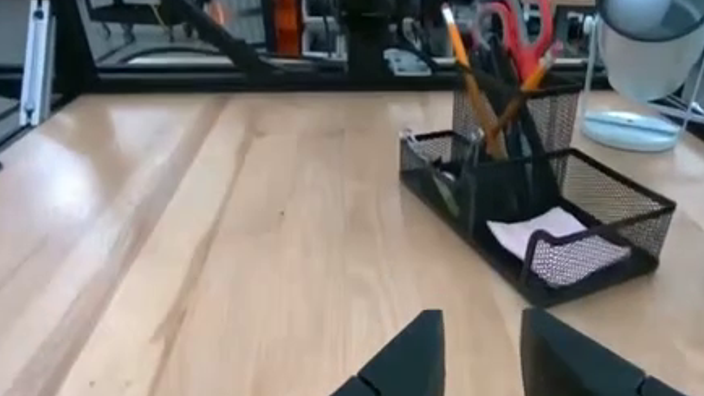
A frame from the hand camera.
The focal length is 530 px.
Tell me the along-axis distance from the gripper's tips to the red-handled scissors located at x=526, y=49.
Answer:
14 in
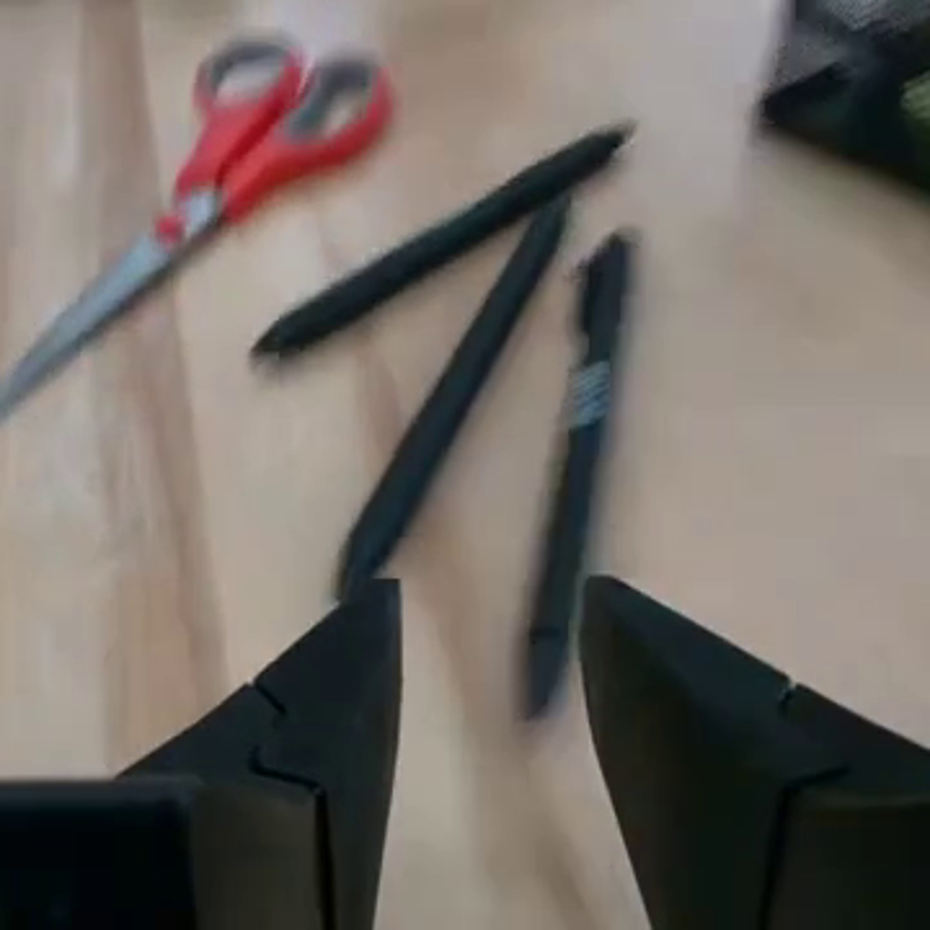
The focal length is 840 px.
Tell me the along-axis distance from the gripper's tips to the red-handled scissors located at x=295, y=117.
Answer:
8 in
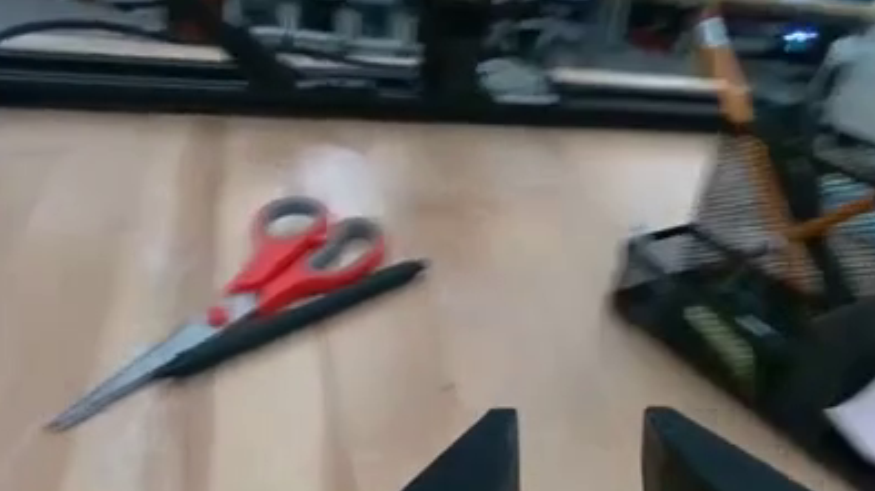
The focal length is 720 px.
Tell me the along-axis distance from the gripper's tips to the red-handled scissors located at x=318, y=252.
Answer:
10 in
